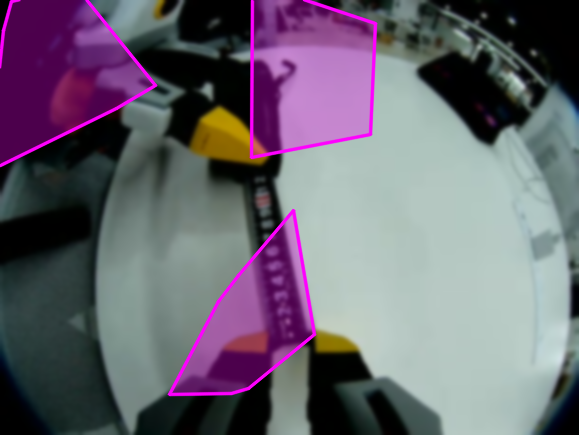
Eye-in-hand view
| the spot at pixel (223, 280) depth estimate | 0.135 meters |
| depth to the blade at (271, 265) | 0.118 meters |
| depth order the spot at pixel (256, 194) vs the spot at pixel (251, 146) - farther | The spot at pixel (256, 194) |
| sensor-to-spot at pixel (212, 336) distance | 0.118 meters |
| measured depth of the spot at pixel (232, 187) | 0.168 meters |
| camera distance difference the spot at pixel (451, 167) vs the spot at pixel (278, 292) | 0.072 meters |
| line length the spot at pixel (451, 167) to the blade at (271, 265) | 0.239 meters |
